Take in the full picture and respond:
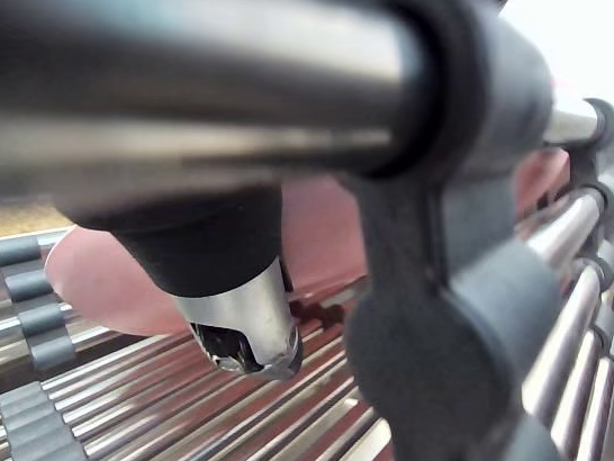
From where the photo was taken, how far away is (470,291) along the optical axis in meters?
0.066

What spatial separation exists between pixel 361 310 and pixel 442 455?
0.102 feet

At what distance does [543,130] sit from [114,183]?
87mm

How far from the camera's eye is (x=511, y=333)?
0.065m

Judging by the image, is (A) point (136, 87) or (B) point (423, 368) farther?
(B) point (423, 368)

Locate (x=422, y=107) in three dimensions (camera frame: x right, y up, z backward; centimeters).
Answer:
(2.1, 2.3, -6.3)

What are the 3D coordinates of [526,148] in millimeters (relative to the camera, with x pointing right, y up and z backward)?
(48, 18, -74)

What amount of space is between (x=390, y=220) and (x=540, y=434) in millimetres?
63

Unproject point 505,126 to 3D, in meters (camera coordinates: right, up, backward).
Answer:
(0.039, 0.020, -0.066)

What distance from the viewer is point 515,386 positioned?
0.203 feet

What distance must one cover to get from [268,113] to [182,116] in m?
0.012

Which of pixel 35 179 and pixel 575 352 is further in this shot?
pixel 575 352

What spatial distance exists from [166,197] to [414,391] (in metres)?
0.073

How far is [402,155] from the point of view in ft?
0.223

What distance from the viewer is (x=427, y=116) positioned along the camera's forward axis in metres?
0.064

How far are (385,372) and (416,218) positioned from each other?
0.108 ft

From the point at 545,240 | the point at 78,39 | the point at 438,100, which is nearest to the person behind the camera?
the point at 78,39

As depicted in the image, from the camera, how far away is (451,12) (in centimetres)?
6.0

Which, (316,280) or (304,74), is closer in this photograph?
(304,74)

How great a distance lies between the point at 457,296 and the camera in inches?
2.57

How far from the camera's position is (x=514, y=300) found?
71mm

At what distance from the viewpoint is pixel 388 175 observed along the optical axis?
0.070 meters

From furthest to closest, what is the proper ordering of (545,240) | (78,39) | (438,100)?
(545,240) > (438,100) > (78,39)
